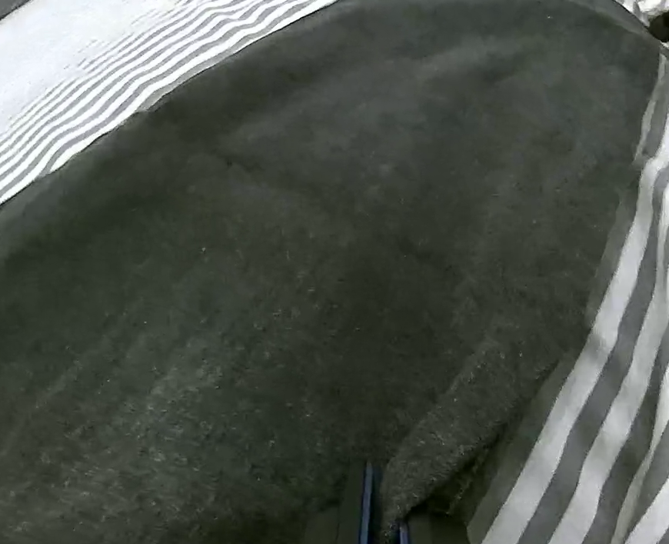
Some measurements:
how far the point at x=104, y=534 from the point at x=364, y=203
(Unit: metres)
0.115 metres
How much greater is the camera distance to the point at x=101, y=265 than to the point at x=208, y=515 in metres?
0.042 metres
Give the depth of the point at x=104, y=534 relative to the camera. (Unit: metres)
0.089 metres
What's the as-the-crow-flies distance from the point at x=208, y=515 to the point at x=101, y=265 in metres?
0.082 metres
